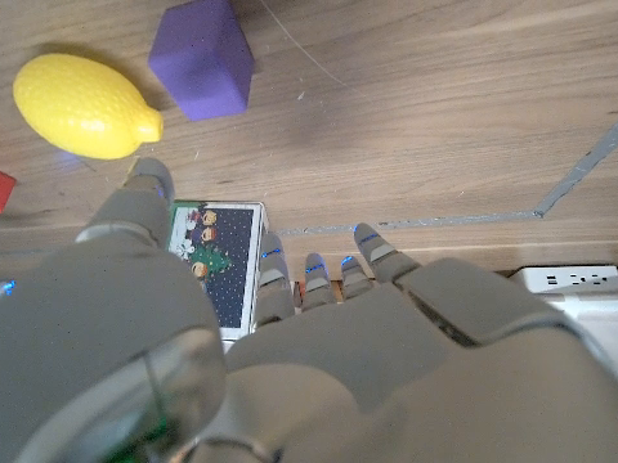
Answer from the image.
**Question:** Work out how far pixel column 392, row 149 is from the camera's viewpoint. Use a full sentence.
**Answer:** Pixel column 392, row 149 lies at roughly 264 mm from the camera.

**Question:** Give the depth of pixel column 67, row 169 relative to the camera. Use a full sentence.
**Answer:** In camera coordinates, pixel column 67, row 169 has a depth of 310 mm.

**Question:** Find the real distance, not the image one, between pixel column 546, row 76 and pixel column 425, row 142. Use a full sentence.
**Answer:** A straight line from pixel column 546, row 76 to pixel column 425, row 142 would be 84 mm long.

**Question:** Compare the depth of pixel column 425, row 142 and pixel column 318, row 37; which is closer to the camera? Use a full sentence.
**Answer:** Out of pixel column 425, row 142 and pixel column 318, row 37, closest to the camera is pixel column 318, row 37.

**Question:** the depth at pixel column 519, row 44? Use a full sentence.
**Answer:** The z-distance from the camera to pixel column 519, row 44 is 178 mm.

